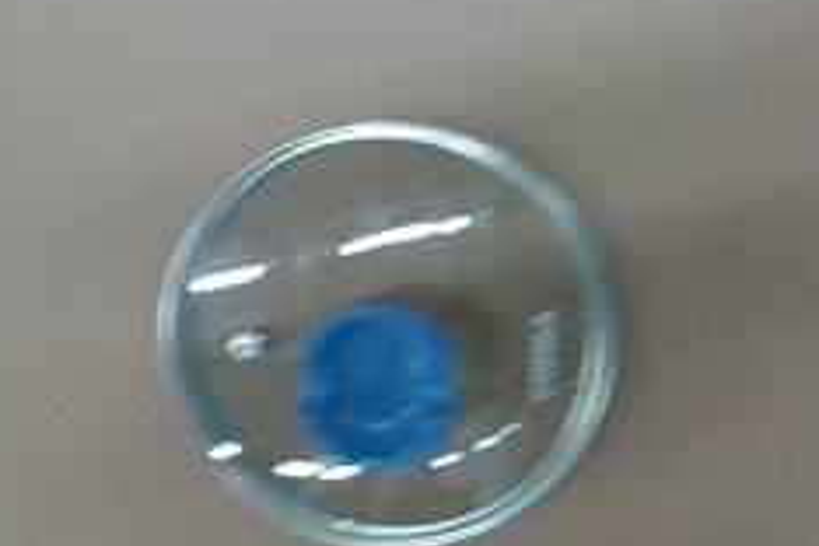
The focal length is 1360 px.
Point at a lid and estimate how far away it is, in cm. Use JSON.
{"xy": [386, 323], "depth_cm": 47.4}
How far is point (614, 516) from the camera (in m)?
0.54
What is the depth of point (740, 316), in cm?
52.6
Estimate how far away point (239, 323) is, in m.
0.53
